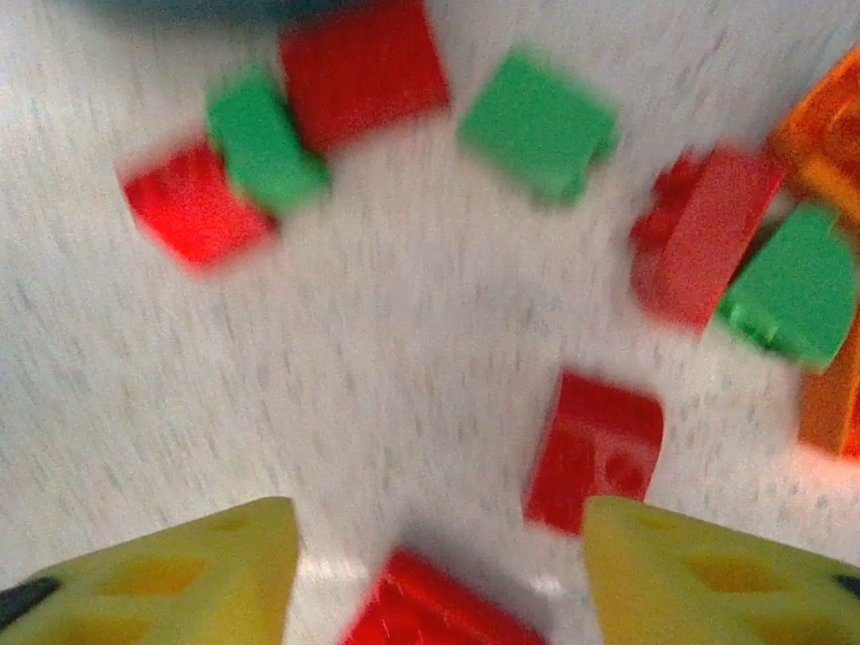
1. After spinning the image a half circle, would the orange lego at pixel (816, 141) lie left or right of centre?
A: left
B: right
A
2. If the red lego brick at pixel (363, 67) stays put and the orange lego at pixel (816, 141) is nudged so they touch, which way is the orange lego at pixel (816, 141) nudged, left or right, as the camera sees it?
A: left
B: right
A
